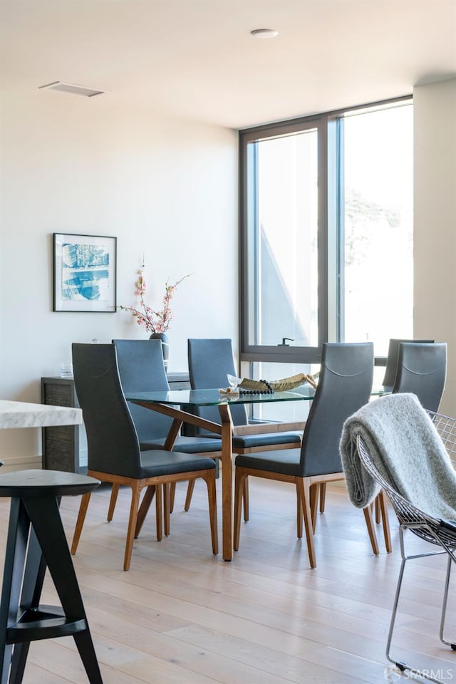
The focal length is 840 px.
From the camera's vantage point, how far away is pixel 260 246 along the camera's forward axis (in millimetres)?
6906

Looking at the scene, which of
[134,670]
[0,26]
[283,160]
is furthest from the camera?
[283,160]

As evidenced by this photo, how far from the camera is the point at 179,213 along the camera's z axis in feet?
21.4

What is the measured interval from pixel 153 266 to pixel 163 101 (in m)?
1.19

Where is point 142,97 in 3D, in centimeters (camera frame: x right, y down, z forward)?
(-59, -169, 585)

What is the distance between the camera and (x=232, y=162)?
6.88m

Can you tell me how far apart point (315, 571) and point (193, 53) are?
2.92 meters

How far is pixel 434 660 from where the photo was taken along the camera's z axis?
2674 mm

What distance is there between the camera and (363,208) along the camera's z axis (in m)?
6.14

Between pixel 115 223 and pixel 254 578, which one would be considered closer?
pixel 254 578

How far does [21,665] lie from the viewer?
218 cm

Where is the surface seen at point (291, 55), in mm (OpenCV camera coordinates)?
(362, -1648, 4855)

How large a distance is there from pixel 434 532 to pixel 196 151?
4.81 meters

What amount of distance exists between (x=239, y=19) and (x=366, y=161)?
209cm

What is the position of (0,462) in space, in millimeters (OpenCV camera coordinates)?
(-540, 286, 2004)

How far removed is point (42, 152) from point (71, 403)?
5.63ft

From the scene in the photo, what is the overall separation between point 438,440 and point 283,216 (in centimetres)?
419

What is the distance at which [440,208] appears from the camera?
5.43m

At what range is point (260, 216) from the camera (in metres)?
6.89

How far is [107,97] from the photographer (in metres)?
5.80

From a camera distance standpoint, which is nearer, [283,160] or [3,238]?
[3,238]

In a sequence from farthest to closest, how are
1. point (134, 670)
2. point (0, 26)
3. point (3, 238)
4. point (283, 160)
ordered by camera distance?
point (283, 160), point (3, 238), point (0, 26), point (134, 670)

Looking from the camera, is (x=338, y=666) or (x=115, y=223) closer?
(x=338, y=666)
